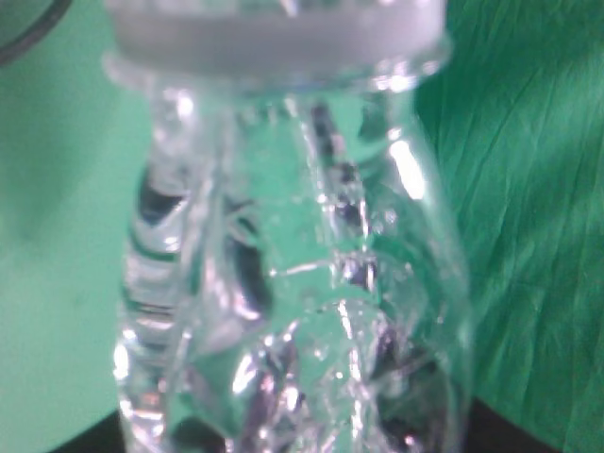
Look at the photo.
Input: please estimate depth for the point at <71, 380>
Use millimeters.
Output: 187mm
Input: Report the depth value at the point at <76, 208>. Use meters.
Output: 0.178m
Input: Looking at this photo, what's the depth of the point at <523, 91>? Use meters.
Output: 0.385m
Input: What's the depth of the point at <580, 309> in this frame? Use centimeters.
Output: 34.8cm
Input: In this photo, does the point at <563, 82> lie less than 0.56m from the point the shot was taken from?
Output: yes
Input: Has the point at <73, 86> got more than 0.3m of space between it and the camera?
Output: no
